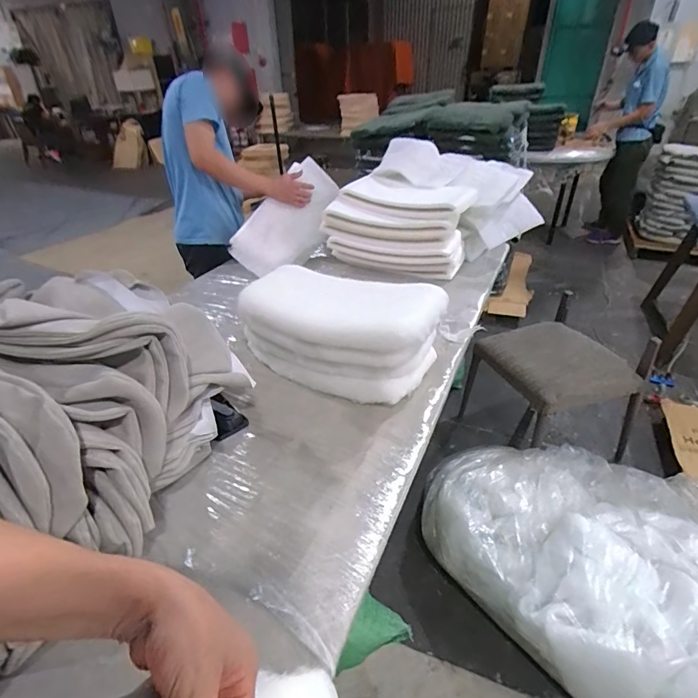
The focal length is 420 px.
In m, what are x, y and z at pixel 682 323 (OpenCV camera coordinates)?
(1.643, -0.126, 2.070)

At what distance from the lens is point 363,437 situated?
87.8 cm

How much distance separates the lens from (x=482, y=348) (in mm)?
1705

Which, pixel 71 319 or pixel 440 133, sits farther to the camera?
pixel 440 133

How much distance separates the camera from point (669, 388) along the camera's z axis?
78.31 inches

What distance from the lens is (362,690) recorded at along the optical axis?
1149 millimetres

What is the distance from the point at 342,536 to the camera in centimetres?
70.4

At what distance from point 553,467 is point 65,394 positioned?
140.6 cm

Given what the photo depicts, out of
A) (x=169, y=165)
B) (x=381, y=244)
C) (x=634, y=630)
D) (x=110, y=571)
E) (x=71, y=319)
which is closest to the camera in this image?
(x=110, y=571)

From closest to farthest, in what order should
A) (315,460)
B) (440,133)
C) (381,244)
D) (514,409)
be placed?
(315,460) → (381,244) → (514,409) → (440,133)

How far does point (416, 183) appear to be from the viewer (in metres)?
1.521

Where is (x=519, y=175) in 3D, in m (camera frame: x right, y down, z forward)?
(0.621, -0.633, 1.534)

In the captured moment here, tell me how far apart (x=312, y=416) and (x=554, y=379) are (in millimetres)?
981

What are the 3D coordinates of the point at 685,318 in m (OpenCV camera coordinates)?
(1.662, -0.149, 2.074)

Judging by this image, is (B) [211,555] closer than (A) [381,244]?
Yes

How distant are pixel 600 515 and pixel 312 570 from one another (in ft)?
3.169

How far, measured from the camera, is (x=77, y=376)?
0.585 meters

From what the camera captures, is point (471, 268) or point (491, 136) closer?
point (471, 268)

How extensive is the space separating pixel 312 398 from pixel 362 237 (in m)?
0.700

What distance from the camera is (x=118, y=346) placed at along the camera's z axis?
23.40 inches

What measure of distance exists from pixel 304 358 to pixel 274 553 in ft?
1.390

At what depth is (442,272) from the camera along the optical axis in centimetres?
143.8

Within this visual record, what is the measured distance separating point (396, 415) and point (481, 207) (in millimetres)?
918
